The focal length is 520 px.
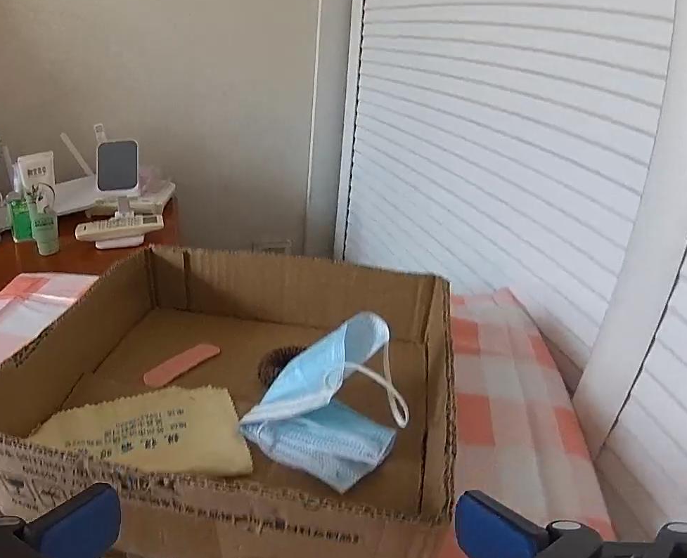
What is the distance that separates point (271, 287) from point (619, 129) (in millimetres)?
328

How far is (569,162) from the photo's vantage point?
45.9 cm

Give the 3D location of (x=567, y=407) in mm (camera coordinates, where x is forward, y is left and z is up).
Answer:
(385, -181, -95)

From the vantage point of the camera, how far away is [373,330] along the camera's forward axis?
0.929ft

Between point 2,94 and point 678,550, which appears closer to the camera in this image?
point 678,550

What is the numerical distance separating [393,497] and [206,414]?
0.129 meters

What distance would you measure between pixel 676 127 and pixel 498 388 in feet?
0.797

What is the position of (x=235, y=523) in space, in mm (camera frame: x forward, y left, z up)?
(202, 45, -103)

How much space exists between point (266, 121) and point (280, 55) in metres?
0.138

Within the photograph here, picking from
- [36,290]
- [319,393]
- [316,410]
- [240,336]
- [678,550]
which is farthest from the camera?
[36,290]

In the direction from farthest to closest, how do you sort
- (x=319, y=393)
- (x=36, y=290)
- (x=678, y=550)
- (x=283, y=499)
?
(x=36, y=290) > (x=319, y=393) > (x=283, y=499) > (x=678, y=550)

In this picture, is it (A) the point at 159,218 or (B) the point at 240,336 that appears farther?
(A) the point at 159,218

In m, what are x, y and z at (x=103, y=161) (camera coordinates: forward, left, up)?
(0.724, 0.353, 0.190)

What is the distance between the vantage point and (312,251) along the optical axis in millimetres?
1148

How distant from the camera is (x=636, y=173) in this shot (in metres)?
0.379

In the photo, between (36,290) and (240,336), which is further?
(36,290)

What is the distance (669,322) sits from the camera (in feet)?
1.038

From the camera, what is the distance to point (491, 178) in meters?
0.585

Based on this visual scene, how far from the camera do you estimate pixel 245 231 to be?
1.105 m

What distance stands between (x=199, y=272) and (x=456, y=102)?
405 millimetres

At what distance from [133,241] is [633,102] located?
26.30 inches

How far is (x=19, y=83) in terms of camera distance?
805 millimetres

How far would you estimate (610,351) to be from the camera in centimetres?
37.0
